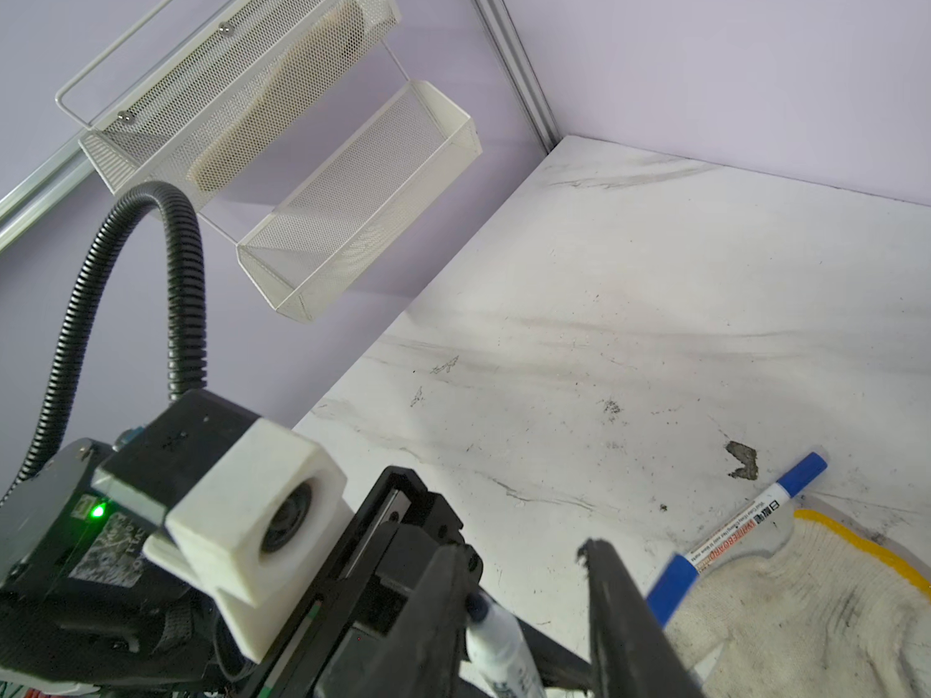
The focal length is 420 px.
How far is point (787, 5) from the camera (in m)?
0.345
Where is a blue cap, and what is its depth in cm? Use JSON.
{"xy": [811, 465], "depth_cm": 30.3}
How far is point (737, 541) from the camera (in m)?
0.304
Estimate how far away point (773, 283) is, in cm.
40.3
